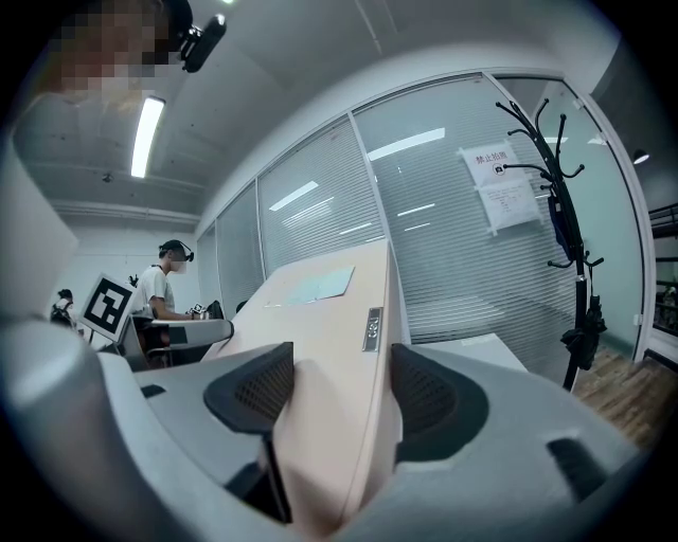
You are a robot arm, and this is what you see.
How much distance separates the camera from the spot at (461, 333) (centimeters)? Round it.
Roughly 67 cm.
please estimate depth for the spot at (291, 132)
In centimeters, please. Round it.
Roughly 122 cm.
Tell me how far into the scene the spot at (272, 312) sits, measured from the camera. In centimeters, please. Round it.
About 15 cm from the camera.
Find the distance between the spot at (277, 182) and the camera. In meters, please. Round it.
Around 1.30 m.
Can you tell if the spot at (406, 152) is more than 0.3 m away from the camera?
yep
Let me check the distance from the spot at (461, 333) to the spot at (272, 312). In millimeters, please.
Around 912 mm, point to point.
